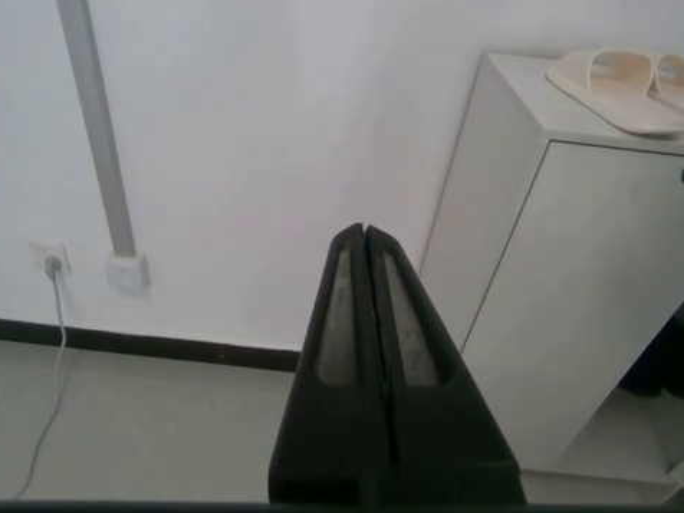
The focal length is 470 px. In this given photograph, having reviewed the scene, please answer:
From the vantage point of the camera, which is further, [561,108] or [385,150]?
[385,150]

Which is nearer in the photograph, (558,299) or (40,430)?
(558,299)

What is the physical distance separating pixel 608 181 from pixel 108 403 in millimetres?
865

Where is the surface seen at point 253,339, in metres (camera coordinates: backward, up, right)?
(-0.901, -0.161, -0.173)

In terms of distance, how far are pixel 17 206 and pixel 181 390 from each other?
1.404 feet

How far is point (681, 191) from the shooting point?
1.452ft

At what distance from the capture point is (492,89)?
541mm

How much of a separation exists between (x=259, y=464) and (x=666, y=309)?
65.0 cm

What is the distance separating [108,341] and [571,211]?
2.727ft

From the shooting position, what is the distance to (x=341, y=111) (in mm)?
650

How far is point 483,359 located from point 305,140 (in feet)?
1.26

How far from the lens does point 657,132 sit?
40.9 cm

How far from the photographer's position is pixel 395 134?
26.26 inches

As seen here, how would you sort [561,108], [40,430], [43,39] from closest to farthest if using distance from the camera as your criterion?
[561,108] → [43,39] → [40,430]

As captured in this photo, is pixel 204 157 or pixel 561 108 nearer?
pixel 561 108

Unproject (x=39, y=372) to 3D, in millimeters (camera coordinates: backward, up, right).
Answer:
(-863, -222, -579)

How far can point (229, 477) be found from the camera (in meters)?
0.79

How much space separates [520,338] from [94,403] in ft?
2.46

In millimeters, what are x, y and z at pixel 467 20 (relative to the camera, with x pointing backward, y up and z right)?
(-592, 298, 158)

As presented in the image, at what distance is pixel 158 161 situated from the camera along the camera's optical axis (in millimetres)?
684

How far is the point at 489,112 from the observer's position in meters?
0.54

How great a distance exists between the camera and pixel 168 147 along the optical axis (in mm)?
671

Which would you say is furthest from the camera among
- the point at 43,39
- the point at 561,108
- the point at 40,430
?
the point at 40,430
